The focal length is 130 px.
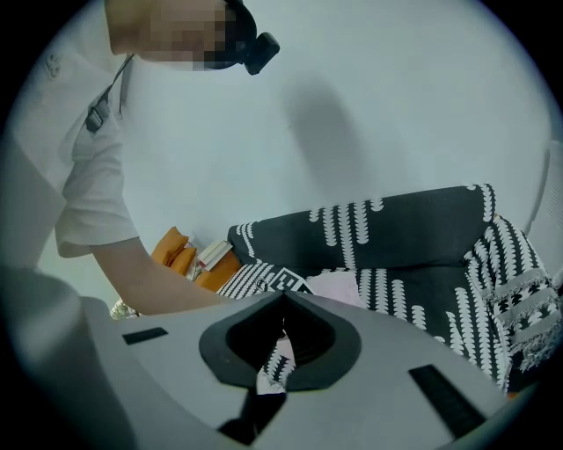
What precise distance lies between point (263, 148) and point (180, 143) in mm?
703

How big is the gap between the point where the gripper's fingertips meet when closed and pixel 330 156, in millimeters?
491

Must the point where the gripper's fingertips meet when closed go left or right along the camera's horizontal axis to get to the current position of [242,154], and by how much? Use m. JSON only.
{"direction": "left", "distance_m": 0.195}

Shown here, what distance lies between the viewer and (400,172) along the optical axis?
0.361 m

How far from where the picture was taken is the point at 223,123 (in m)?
0.524

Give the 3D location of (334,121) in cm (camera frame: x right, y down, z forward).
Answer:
(17.4, -34.7, 36.9)

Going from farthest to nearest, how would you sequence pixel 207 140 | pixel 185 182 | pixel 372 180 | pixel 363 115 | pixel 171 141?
pixel 185 182, pixel 171 141, pixel 207 140, pixel 372 180, pixel 363 115

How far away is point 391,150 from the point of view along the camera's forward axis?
0.340 meters

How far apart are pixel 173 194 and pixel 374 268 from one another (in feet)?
5.876

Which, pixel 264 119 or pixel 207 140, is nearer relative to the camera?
pixel 264 119

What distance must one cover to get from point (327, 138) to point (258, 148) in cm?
30.2

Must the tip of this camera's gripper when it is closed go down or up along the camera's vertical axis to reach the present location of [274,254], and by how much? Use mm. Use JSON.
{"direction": "down", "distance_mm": 144}

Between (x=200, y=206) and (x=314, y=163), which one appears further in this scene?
(x=200, y=206)

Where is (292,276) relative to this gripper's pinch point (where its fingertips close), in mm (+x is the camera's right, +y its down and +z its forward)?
(27, 65, 178)

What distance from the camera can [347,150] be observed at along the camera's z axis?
16.12 inches

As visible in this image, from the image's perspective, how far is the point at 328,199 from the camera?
556 mm

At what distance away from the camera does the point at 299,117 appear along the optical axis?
0.404 metres

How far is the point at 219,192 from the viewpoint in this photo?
823 millimetres

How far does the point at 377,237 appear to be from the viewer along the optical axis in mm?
459

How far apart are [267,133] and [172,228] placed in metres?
1.280

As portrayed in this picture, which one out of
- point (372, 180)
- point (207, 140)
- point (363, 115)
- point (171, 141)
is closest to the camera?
point (363, 115)

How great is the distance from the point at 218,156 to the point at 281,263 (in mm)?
746

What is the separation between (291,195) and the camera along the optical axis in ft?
2.041

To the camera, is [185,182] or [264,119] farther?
[185,182]

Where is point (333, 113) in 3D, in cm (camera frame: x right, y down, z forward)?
(16.8, -36.9, 35.4)

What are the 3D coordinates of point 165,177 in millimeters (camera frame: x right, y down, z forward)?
(-1207, -479, 1056)

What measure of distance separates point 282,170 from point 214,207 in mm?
654
